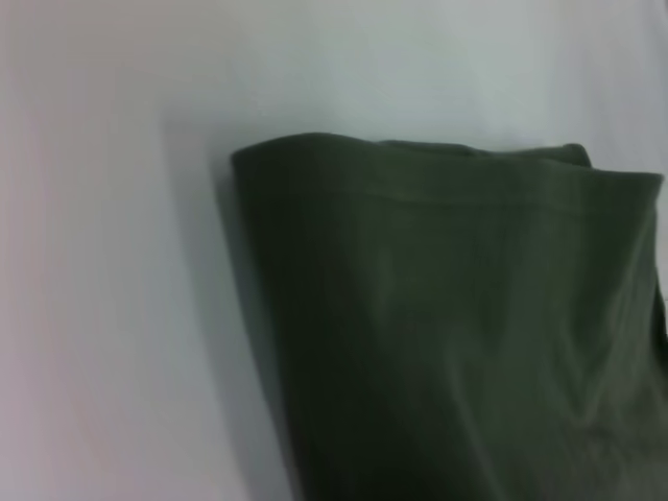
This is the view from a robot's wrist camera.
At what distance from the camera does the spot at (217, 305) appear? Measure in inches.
7.0 inches
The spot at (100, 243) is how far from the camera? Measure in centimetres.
15.8 centimetres
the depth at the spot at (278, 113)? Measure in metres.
0.211 metres
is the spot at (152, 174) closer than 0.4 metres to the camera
yes
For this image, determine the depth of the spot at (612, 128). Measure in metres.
0.436 metres
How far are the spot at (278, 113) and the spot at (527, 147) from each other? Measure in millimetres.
178 millimetres
